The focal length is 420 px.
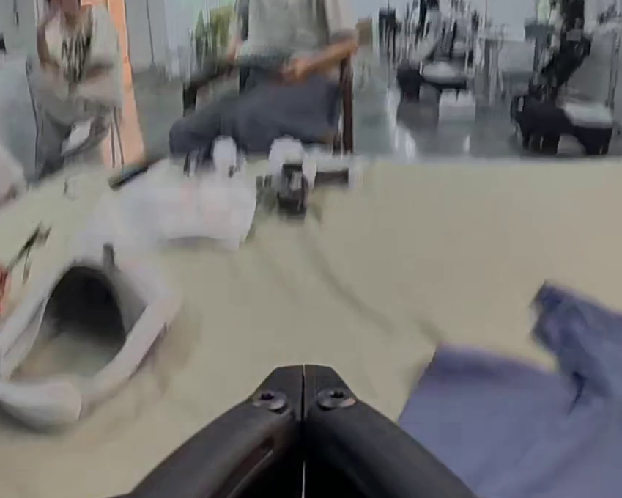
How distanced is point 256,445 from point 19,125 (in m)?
2.733

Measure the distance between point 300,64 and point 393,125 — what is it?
2061 mm

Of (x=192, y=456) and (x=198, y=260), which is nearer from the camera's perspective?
(x=192, y=456)

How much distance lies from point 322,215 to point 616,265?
517mm

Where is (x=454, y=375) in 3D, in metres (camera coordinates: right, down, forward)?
(0.149, 0.135, 0.410)

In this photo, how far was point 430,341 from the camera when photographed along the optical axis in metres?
0.458

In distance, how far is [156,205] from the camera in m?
0.718

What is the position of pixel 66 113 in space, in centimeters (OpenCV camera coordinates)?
(-122.5, -64.3, 175.7)

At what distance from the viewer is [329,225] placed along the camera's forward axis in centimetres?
71.9

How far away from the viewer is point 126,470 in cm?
32.2

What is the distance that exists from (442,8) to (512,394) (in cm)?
406.5

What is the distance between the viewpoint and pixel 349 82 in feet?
4.536

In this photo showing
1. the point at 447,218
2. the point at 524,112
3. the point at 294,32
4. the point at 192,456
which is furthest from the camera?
the point at 524,112

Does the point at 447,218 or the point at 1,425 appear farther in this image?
the point at 447,218

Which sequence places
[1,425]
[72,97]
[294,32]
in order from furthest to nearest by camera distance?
1. [72,97]
2. [294,32]
3. [1,425]

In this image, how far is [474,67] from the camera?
3915mm

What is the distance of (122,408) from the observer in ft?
1.261

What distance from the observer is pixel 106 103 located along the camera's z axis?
1.993m

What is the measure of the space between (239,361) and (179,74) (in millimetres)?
6690

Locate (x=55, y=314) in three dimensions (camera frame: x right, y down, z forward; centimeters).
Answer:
(-32.8, 9.4, 47.2)

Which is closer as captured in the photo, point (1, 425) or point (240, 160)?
point (1, 425)

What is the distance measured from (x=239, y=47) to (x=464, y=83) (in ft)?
9.485

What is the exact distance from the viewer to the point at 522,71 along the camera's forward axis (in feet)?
13.317
